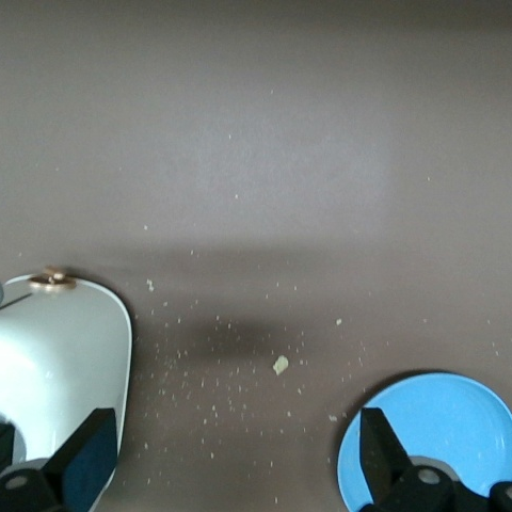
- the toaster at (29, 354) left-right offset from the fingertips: Left: 13.8 cm
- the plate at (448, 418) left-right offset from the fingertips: Right: 20.8 cm
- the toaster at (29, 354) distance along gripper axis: 9.2 cm
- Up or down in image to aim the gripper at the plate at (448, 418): Down
